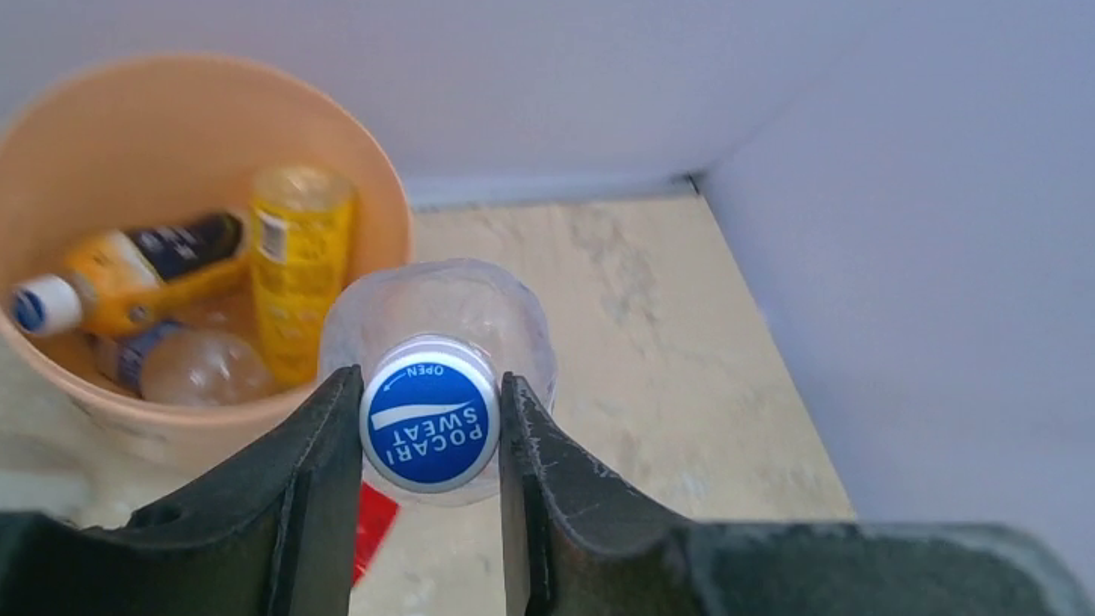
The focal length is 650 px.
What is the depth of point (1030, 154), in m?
0.609
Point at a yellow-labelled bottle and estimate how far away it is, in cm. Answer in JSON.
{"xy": [302, 197], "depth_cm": 44.0}
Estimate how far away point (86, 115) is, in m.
0.386
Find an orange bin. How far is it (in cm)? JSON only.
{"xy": [138, 148], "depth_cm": 43.6}
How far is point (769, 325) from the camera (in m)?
0.855
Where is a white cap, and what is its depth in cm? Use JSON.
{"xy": [44, 304], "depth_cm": 35.5}
